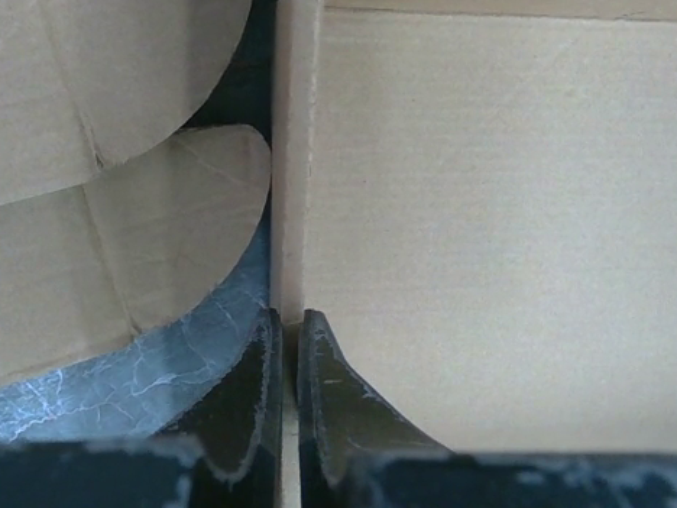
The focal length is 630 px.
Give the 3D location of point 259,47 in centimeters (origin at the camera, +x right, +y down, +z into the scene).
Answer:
(-2.3, -6.0, 17.8)

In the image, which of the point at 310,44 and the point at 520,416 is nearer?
the point at 310,44

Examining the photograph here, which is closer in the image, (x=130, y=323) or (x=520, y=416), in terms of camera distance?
(x=130, y=323)

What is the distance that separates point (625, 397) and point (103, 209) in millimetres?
198

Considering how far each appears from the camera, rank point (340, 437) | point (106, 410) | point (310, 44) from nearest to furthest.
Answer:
point (340, 437) → point (310, 44) → point (106, 410)

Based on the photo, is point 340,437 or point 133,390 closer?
point 340,437

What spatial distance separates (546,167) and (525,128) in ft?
0.050

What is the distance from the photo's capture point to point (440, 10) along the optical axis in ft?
0.585

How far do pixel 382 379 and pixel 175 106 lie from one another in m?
0.116

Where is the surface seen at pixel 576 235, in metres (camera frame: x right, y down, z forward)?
(0.079, -0.006, 0.215)

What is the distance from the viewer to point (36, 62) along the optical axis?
146 mm

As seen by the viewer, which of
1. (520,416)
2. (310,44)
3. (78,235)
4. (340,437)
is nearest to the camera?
(340,437)

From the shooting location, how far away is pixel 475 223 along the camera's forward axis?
207 millimetres

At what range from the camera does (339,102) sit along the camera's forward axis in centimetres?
18.4

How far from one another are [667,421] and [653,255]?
7.1cm

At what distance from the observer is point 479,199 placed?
0.204 m

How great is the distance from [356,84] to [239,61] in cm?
3.5

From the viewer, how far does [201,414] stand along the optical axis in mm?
86

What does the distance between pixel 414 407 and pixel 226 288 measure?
0.266 ft

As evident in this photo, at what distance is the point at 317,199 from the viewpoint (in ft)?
0.627

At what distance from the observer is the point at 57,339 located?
6.90 inches

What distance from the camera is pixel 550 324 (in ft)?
0.737

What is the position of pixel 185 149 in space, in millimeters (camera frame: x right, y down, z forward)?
(-43, -29, 171)
